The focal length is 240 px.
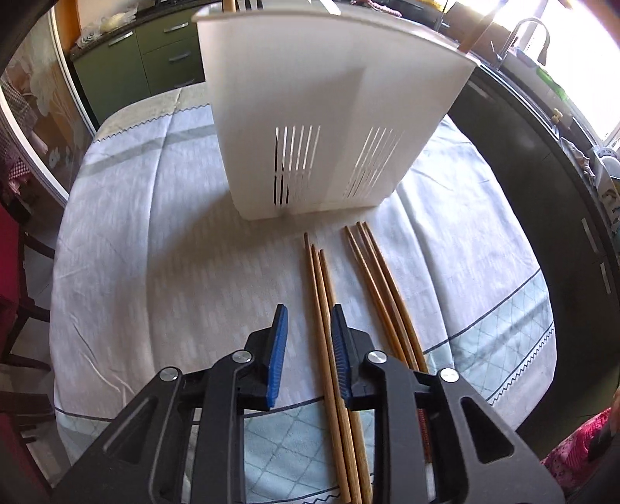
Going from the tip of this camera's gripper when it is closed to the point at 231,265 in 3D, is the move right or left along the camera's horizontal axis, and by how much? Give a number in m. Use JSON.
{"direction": "left", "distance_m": 0.058}

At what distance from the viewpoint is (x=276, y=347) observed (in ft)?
0.284

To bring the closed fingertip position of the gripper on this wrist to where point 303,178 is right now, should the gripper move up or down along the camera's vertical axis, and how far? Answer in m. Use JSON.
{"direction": "up", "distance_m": 0.084}

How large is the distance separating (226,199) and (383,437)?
20.0 cm

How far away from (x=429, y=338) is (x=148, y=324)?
0.225m

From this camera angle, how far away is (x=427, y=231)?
211mm

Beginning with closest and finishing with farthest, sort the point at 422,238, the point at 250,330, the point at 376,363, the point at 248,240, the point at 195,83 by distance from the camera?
the point at 376,363
the point at 250,330
the point at 248,240
the point at 422,238
the point at 195,83

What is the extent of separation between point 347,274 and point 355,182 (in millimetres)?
71

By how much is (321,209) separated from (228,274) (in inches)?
3.63

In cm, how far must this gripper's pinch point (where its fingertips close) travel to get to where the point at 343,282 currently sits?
5.9

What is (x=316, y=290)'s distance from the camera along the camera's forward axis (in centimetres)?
17.4

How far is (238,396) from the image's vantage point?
0.064 meters

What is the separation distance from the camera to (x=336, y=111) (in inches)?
4.04

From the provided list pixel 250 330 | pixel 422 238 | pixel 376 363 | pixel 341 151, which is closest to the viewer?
pixel 376 363

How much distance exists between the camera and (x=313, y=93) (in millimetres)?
90

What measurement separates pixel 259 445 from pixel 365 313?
128 millimetres

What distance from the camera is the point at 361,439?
13.3 centimetres

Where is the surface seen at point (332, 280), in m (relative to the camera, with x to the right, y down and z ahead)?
(0.019, 0.020, 0.181)

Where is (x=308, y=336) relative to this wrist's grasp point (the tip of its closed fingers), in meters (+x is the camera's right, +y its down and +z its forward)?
(0.000, 0.023, 0.032)

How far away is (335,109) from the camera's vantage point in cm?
10.2

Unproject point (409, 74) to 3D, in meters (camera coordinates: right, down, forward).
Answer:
(0.048, -0.085, 0.082)

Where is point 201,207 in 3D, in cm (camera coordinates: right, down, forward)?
(-9.3, -4.0, 19.1)

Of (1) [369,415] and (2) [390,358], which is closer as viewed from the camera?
(2) [390,358]

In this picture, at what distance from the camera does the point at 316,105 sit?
97mm

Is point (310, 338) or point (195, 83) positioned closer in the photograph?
point (310, 338)

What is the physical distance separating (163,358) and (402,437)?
0.542 ft
